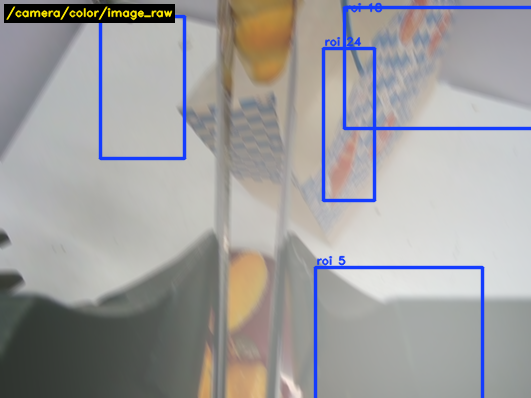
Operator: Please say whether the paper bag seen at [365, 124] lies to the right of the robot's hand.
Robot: yes
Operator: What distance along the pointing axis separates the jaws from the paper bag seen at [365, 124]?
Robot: about 14.7 cm
